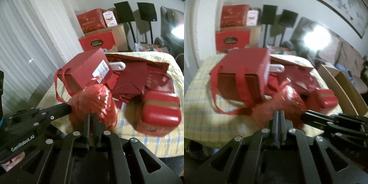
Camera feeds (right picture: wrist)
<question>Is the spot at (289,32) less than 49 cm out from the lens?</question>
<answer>No.</answer>
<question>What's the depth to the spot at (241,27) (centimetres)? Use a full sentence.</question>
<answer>The depth of the spot at (241,27) is 54.0 cm.</answer>
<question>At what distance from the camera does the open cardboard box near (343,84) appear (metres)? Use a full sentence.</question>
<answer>The z-distance from the camera to the open cardboard box near (343,84) is 0.500 m.</answer>
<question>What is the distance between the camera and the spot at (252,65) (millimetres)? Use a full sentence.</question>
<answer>The spot at (252,65) appears at a camera distance of 161 mm.</answer>
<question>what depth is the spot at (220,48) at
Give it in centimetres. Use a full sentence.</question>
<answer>The depth of the spot at (220,48) is 55.2 cm.</answer>
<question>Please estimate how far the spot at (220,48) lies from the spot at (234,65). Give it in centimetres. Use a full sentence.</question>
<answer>The spot at (220,48) and the spot at (234,65) sit about 62.2 cm from each other.</answer>
